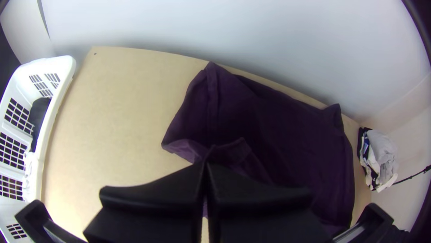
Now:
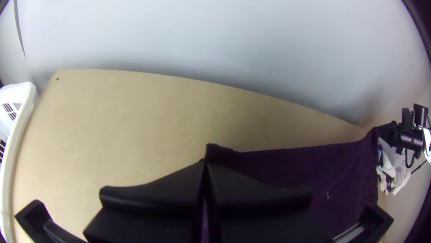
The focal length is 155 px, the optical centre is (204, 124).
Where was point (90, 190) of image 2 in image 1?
[128, 130]
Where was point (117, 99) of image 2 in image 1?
[149, 71]
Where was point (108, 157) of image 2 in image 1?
[143, 108]
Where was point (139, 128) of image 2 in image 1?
[165, 91]
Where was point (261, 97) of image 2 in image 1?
[255, 78]
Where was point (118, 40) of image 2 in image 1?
[144, 24]
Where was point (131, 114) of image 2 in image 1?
[159, 82]
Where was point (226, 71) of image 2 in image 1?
[231, 54]
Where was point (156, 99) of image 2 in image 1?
[177, 73]
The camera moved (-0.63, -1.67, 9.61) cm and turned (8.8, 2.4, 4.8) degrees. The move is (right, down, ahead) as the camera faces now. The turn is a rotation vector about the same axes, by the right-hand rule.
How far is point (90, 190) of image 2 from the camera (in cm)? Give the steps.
Same point in image 1: (128, 130)
Lens distortion: too large to triangulate
Depth by eye ≈ 12.2 cm
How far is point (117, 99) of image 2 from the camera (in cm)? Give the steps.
Same point in image 1: (149, 71)
Lens distortion: too large to triangulate
Depth by eye ≈ 18.8 cm
